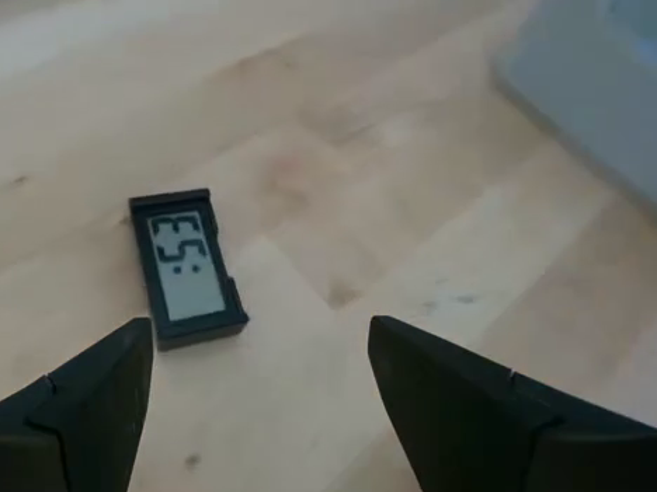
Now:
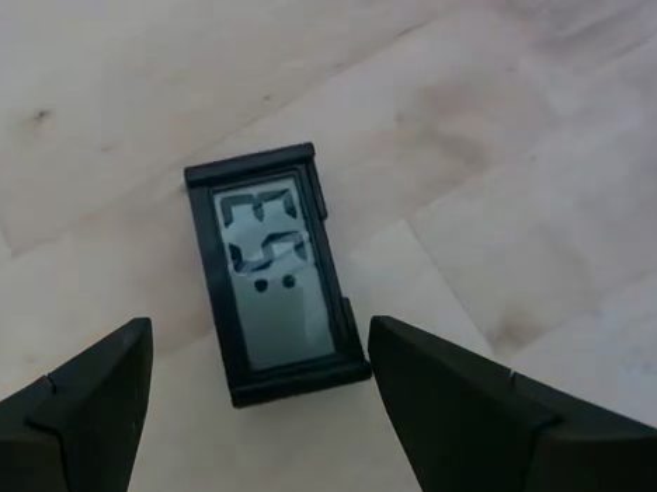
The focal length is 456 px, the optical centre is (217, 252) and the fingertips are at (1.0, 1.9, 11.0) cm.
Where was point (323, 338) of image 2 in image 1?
[217, 301]
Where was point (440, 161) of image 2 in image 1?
[282, 202]
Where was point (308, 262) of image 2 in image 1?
[207, 257]
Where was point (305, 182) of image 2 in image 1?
[204, 212]
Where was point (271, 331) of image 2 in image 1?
[184, 297]
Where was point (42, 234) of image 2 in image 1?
[22, 255]
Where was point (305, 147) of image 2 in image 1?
[204, 191]
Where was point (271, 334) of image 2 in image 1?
[184, 299]
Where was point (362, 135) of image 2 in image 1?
[236, 188]
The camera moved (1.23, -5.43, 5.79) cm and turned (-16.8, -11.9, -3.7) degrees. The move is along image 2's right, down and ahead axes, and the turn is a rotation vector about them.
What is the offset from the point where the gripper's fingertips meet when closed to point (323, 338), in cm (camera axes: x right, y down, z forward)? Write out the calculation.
In image 1: (217, 301)
Lens distortion: small
Without the rotation = (217, 301) rotated by (16.8, 11.9, 3.7) degrees = (315, 168)
Disparity in y = 168 − 338 = -170 px
Pixels from centre = 168 − 252 = -84 px
Depth = (focal length × move down − pixels from centre × move ahead) / disparity = (456 × (-5.43) − (-84) × 5.79) / (-170) = (-2476.08 − (-486.36)) / (-170) = -1989.72 / (-170) = 11.7 cm
Right of the camera = (x − centre x) × depth / focal length = (323 − 217) × 11.7 / 456 = 2.7 cm
Down from the camera = (y − centre y) × depth / focal length = (338 − 252) × 11.7 / 456 = 2.2 cm
Offset = (right, down, depth) − fingertips = (2.7, 2.2, 11.7) − (1.0, 1.9, 11.0) = (1.7, 0.3, 0.7) cm
Between the fingers? maybe
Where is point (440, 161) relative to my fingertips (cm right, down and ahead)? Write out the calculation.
In image 1: (282, 202)
Lens distortion: small
Without the rotation = (282, 202) rotated by (16.8, 11.9, 3.7) degrees = (402, 59)
Disparity in y = 59 − 161 = -102 px
Pixels from centre = 59 − 252 = -193 px
Depth = (focal length × move down − pixels from centre × move ahead) / disparity = (456 × (-5.43) − (-193) × 5.79) / (-102) = (-2476.08 − (-1117.47)) / (-102) = -1358.61 / (-102) = 13.3 cm
Right of the camera = (x − centre x) × depth / focal length = (440 − 217) × 13.3 / 456 = 6.5 cm
Down from the camera = (y − centre y) × depth / focal length = (161 − 252) × 13.3 / 456 = -2.7 cm
Offset = (right, down, depth) − fingertips = (6.5, -2.7, 13.3) − (1.0, 1.9, 11.0) = (5.5, -4.6, 2.3) cm
Between the fingers? no
